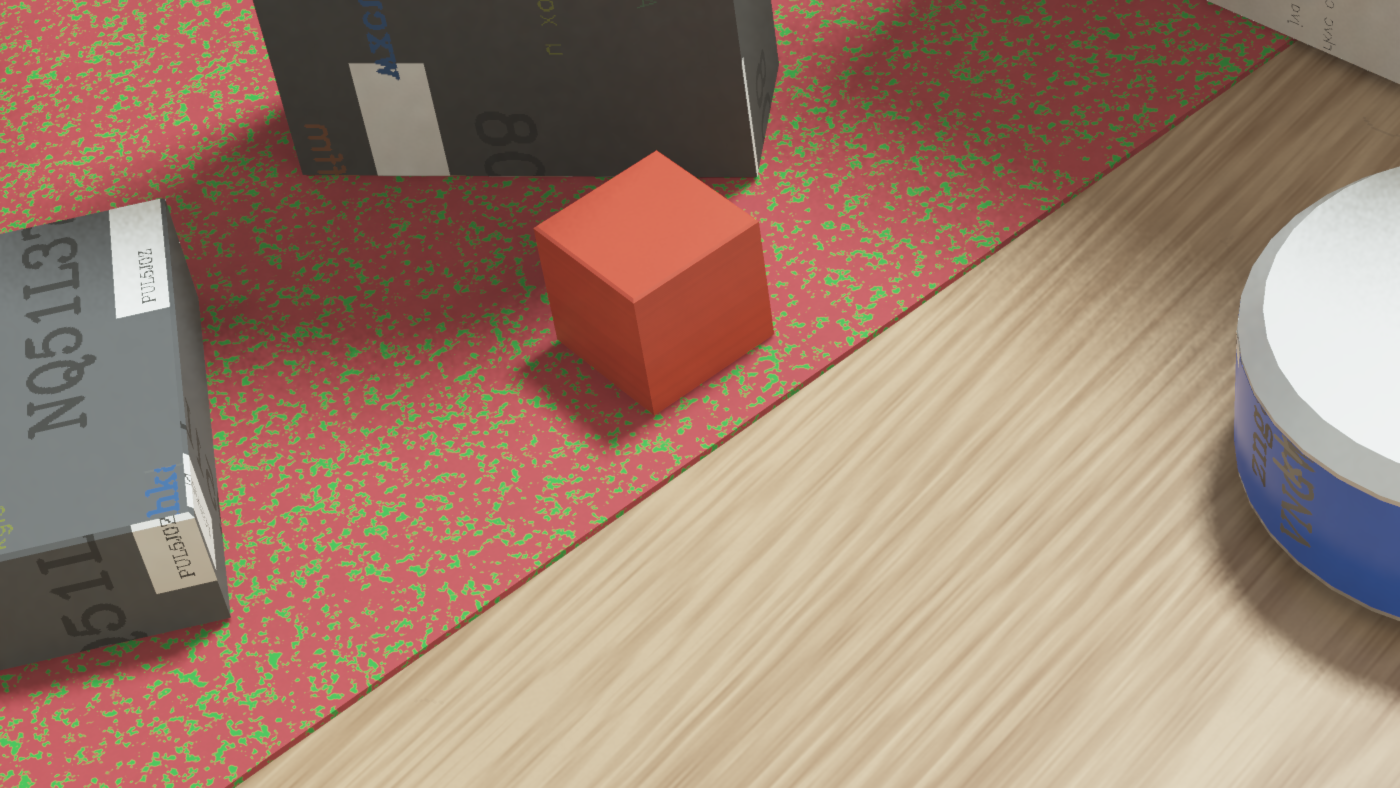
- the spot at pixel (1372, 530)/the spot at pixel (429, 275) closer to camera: The spot at pixel (1372, 530).
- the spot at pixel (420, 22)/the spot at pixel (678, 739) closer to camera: The spot at pixel (678, 739).
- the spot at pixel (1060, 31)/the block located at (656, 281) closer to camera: The block located at (656, 281).
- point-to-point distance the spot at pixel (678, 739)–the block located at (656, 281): 3 inches.
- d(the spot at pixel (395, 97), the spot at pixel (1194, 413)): 7 inches.
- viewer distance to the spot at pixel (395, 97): 21 inches.
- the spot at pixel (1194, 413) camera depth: 19 inches.
